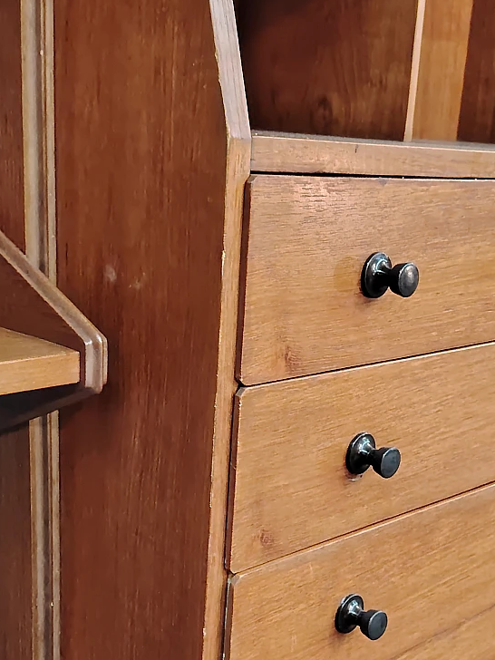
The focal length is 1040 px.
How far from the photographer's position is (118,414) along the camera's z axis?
85 cm

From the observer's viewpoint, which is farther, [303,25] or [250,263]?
[303,25]

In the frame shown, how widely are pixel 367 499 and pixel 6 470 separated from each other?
32 centimetres

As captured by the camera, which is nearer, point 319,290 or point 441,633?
point 319,290

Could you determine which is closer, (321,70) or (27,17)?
(27,17)

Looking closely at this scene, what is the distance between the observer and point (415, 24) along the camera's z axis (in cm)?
107

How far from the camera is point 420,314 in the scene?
92 centimetres

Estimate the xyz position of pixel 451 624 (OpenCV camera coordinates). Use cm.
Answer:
(22, 31, 107)

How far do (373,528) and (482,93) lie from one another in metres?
0.89

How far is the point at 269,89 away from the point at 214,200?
532 millimetres

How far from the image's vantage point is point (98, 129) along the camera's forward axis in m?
0.84

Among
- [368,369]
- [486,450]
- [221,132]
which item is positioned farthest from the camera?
[486,450]

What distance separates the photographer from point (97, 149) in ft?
2.75

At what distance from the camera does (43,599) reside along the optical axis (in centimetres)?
92

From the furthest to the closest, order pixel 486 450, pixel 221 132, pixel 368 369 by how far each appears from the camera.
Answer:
pixel 486 450, pixel 368 369, pixel 221 132

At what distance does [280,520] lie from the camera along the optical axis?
836 millimetres

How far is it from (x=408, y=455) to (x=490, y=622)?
307 mm

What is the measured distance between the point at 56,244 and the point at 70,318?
3.4 inches

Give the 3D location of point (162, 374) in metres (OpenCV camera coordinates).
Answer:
(-0.06, 0.04, 0.81)

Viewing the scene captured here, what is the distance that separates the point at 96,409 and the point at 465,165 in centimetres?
38

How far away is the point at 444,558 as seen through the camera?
40.9 inches

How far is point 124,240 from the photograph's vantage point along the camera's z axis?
825 mm

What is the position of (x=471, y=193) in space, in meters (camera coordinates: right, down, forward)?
(0.20, -0.12, 0.94)
